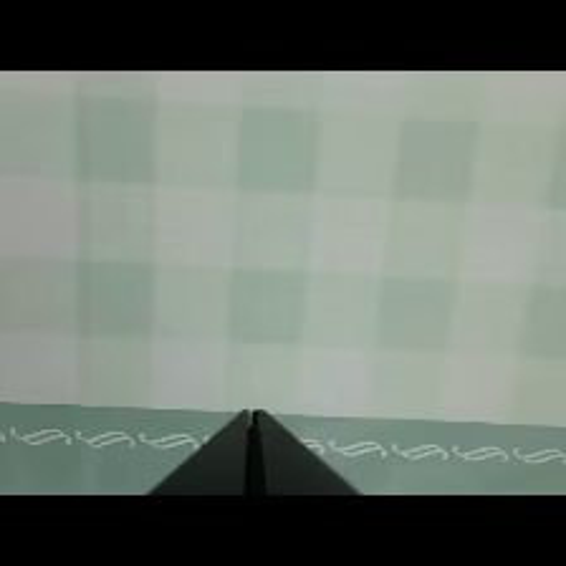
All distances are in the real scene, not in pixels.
Between the spot at pixel (519, 440) and the spot at pixel (36, 114), the distance is 322 mm.
The spot at pixel (122, 246) appears at a camera distance of 305 mm.
In this photo, of the spot at pixel (519, 440) and the spot at pixel (145, 94), the one closer to the camera is the spot at pixel (145, 94).
Along the camera's viewing axis, the spot at pixel (130, 125) is 292 mm out.
The estimated distance from the spot at pixel (130, 125) to the spot at pixel (122, 246) is 61 mm.
